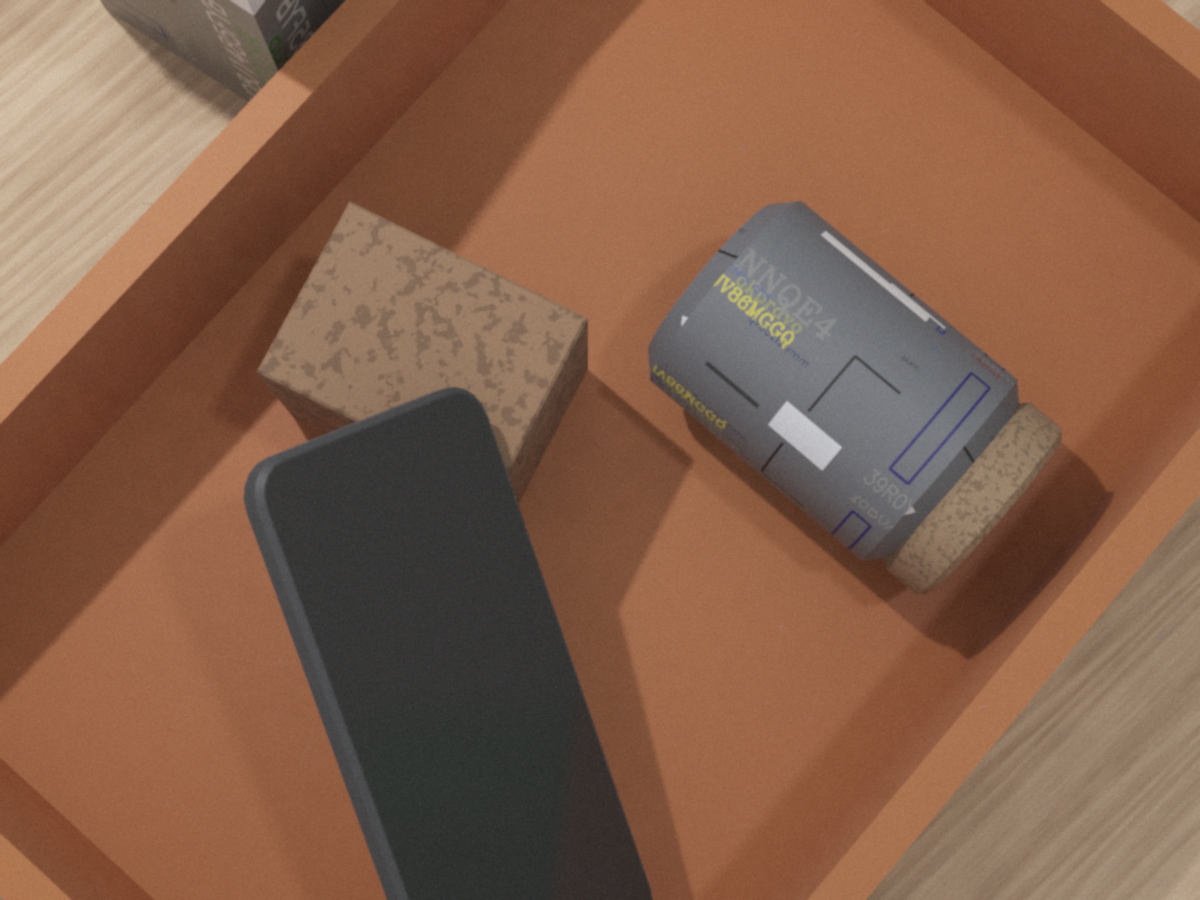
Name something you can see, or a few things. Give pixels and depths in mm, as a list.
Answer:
- jar (850, 395): 509 mm

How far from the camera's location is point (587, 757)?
1.651 feet

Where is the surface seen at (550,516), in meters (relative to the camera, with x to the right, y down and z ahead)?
(-0.015, 0.020, 0.569)

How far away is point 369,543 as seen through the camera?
46.6 centimetres

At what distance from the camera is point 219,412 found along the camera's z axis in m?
0.574

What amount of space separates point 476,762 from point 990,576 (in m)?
0.176

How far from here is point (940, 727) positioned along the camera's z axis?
0.504 m

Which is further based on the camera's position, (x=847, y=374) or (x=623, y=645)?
(x=623, y=645)

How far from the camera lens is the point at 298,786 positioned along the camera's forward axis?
0.555 meters

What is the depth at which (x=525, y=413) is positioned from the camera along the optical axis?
0.508 meters

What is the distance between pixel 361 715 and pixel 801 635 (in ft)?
0.517

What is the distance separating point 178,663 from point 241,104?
0.571 feet

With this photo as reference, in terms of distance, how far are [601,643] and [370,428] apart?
125mm

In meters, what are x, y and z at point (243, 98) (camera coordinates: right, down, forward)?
(-0.111, -0.109, 0.593)

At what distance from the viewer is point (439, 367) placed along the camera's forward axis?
0.510 meters

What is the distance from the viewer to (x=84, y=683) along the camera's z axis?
56.0cm

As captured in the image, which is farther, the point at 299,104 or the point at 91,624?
the point at 91,624
